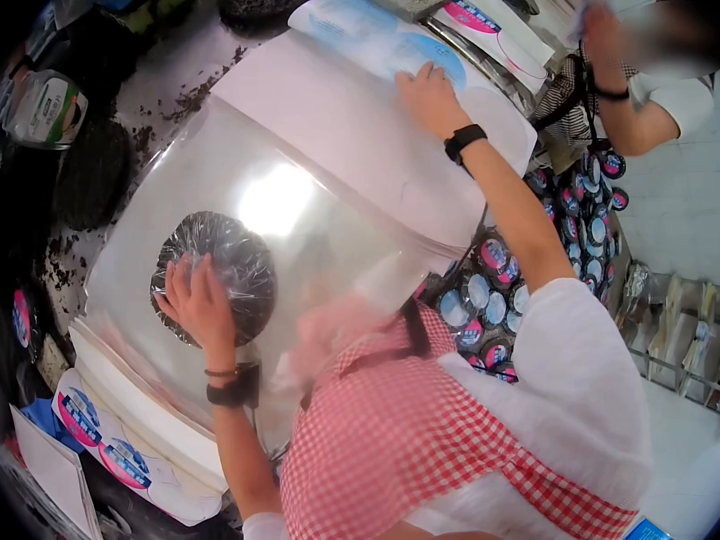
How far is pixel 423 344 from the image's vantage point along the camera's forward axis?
401mm

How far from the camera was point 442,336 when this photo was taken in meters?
0.443

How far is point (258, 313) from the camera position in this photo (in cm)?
37.0

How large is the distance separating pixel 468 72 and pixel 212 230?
0.499 metres

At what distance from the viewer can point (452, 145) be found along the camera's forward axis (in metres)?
0.315

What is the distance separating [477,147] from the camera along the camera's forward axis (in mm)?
294

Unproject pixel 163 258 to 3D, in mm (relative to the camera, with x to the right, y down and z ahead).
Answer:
(-292, -18, 335)

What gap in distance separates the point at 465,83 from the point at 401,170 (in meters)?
0.212

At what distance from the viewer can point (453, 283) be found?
1166 mm

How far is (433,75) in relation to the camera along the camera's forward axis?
0.338 meters

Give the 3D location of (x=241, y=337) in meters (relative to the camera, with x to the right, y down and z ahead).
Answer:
(-0.169, 0.096, 0.363)

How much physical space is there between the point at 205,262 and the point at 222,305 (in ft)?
0.208

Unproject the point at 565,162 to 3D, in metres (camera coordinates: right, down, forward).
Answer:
(0.743, -0.399, 0.747)

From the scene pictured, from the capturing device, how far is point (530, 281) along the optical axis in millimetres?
267

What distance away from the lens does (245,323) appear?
0.362 m
